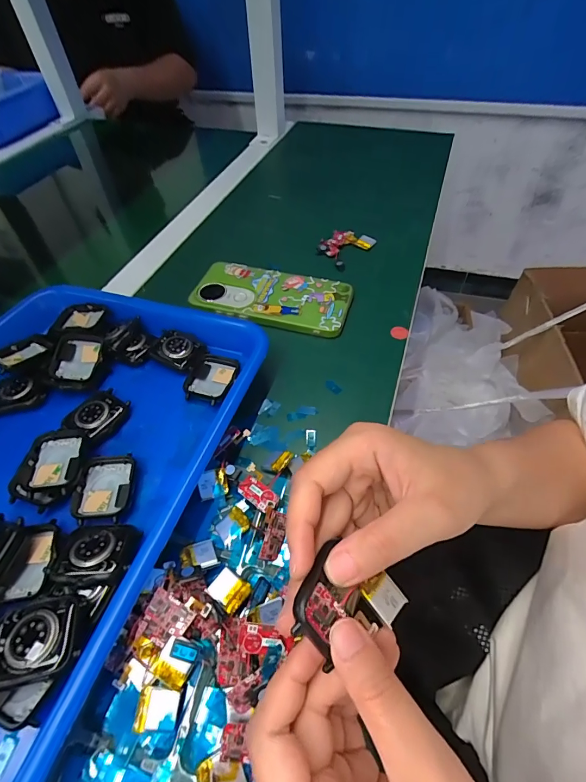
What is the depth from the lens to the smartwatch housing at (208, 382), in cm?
31.4
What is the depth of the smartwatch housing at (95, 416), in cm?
29.1
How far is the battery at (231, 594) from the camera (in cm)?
22.0
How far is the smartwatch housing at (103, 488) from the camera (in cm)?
25.5
